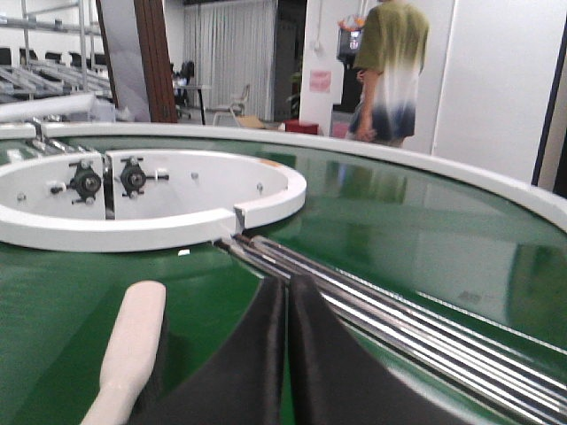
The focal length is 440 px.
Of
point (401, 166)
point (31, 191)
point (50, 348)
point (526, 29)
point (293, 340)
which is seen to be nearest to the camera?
point (293, 340)

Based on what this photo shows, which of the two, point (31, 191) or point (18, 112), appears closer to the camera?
point (31, 191)

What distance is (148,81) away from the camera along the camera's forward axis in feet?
6.586

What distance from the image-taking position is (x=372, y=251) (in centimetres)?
69.7

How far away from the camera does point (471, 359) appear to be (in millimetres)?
439

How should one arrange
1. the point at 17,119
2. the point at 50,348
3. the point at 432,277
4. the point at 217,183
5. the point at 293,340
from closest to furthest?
the point at 293,340 < the point at 50,348 < the point at 432,277 < the point at 217,183 < the point at 17,119

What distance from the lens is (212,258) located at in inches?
24.65

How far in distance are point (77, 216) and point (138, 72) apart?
1224mm

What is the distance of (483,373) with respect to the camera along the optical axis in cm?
42.2

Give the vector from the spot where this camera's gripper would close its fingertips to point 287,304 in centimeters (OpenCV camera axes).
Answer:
(0.1, -0.2, -0.8)

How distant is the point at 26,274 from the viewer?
0.546 m

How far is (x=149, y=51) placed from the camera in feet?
6.479

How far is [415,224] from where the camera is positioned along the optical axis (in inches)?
33.04

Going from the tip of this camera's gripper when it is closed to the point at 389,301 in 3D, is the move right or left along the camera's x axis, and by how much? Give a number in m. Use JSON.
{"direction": "right", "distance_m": 0.131}

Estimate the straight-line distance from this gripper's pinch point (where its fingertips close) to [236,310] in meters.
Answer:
0.396

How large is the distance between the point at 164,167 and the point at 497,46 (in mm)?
2980

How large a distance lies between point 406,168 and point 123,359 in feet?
3.858

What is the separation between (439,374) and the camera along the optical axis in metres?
0.415

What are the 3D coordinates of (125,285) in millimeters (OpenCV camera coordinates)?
(-193, 110, 535)

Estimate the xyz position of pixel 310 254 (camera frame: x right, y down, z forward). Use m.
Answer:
(0.042, 0.091, 0.676)

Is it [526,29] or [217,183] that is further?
[526,29]

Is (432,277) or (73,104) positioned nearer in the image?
(432,277)

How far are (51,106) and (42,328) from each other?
1.657 meters

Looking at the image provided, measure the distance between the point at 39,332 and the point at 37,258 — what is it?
180 millimetres

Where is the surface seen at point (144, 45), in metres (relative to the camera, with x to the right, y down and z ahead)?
(-0.615, -0.670, 1.956)

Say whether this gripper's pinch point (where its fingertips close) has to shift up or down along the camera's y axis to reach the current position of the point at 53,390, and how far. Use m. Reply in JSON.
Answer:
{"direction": "down", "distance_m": 0.131}

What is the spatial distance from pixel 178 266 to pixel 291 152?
964 millimetres
